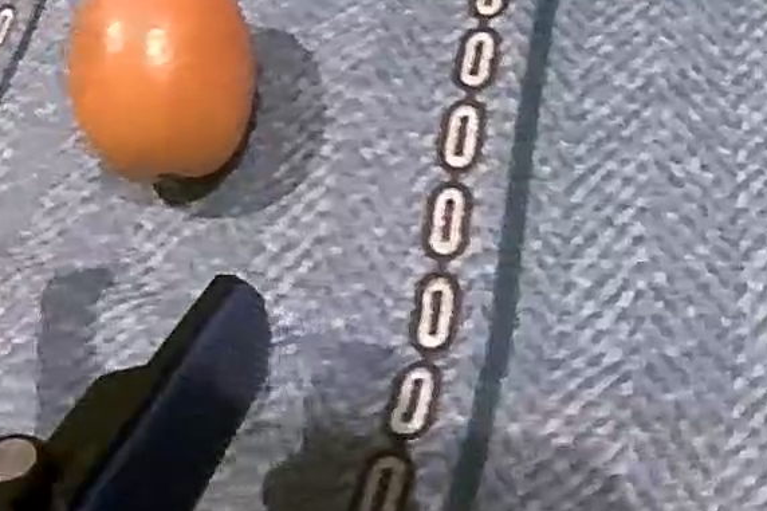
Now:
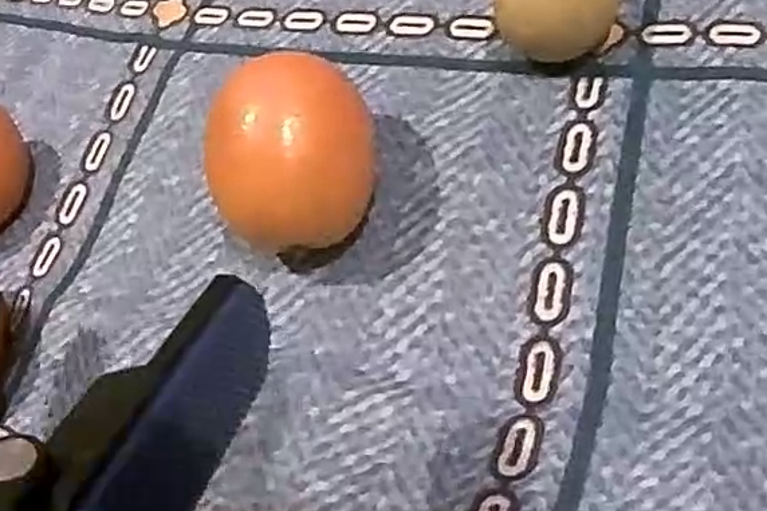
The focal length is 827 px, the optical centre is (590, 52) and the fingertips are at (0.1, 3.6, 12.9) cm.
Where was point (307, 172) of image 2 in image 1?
[177, 90]
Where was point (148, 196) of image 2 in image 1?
[23, 128]
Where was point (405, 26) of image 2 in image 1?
out of view
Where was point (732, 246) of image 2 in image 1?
[652, 167]
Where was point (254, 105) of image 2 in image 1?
[118, 17]
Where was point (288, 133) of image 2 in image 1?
[156, 46]
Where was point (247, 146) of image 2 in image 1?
[113, 63]
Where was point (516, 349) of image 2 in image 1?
[411, 288]
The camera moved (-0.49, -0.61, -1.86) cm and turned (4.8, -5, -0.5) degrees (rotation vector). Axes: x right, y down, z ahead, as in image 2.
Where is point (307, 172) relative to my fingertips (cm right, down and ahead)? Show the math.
Match in image 1: (177, 90)
Lens distortion: too large to triangulate
Depth ≈ 14.9 cm
Right of the camera ≈ -5.4 cm
Down from the camera ≈ 2.3 cm
Offset = (right, down, depth) − fingertips = (-5.4, 2.3, 14.9) − (0.1, 3.6, 12.9) = (-5.5, -1.3, 2.0) cm
Between the fingers? no
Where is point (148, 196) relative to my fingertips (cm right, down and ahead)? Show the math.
Match in image 1: (23, 128)
Lens distortion: too large to triangulate
Depth ≈ 17.9 cm
Right of the camera ≈ -10.8 cm
Down from the camera ≈ 3.5 cm
Offset = (right, down, depth) − fingertips = (-10.8, 3.5, 17.9) − (0.1, 3.6, 12.9) = (-10.9, -0.1, 5.0) cm
Between the fingers? no
